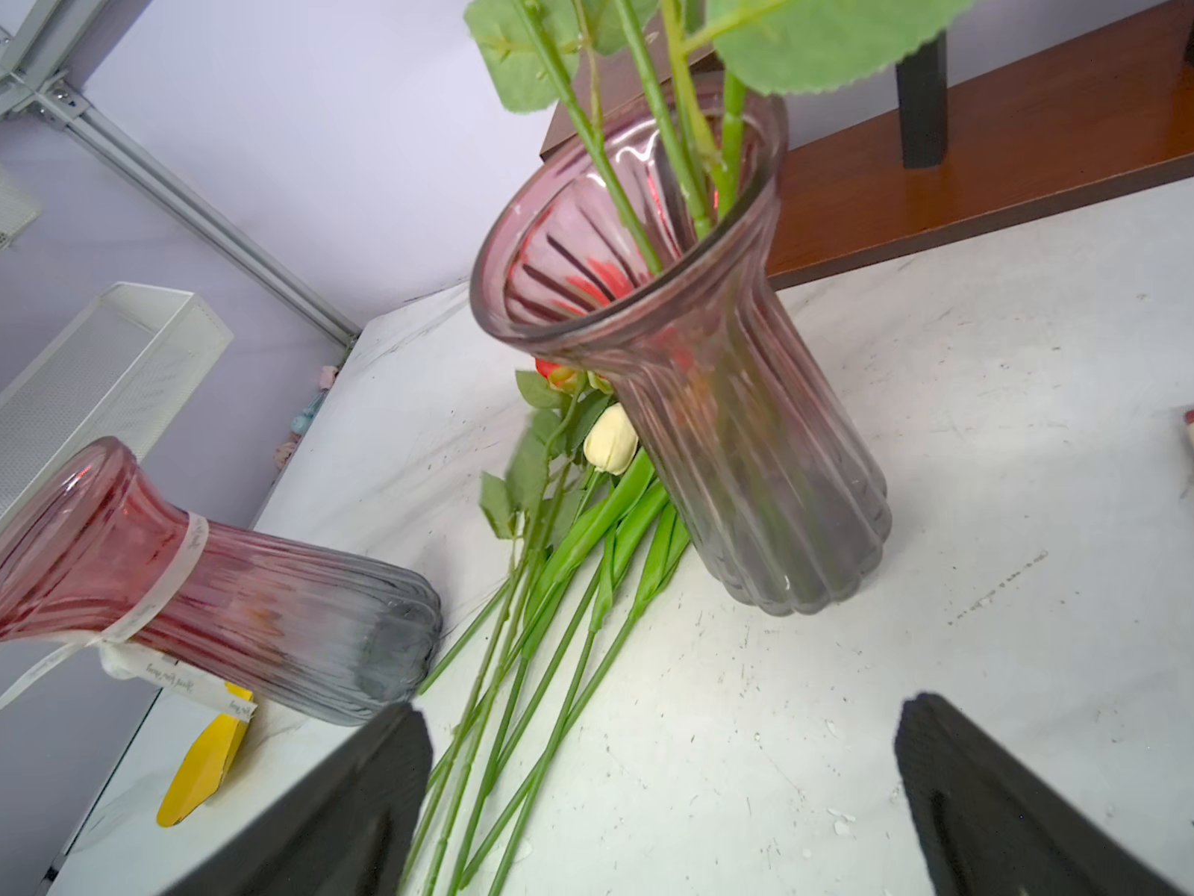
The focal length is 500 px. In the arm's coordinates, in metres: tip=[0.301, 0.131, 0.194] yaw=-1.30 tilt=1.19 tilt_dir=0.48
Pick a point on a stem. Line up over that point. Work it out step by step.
Stem: pixel (544, 45)
Spot straight below the gripper: (846, 810)
Error right in the picture ~ -0.008 m
Error up in the picture ~ 0.166 m
Picture right, in the arm's axes = (cos(yaw), sin(yaw)) = (cos(-1.30), sin(-1.30)) = (0.267, -0.964)
Picture up, in the arm's axes = (-sin(yaw), cos(yaw)) = (0.964, 0.267)
Move = error right * picture right + error up * picture up = -0.008 * (0.267, -0.964) + 0.166 * (0.964, 0.267) = (0.158, 0.052) m
New position = tip + move = (0.301, 0.131) + (0.158, 0.052) = (0.459, 0.183) m
Distance to move = sqrt(0.158**2 + 0.052**2) = 0.166 m
Lined up before the move (within 0.02 m)? 0.166 >= 0.02, so no
